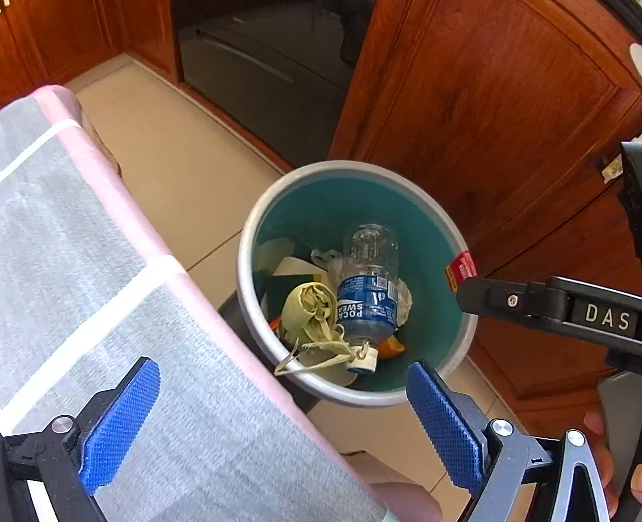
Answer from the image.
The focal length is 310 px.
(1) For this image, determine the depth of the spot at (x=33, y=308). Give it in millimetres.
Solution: Around 132 millimetres.
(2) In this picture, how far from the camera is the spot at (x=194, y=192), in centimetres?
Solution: Around 74.4 centimetres.
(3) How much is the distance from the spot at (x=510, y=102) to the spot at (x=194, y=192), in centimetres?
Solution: Around 72.6 centimetres.
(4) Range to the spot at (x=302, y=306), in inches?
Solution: Around 9.5 inches.
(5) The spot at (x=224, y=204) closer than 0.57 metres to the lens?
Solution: No.
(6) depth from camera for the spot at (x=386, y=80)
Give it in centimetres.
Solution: Around 38.3 centimetres.
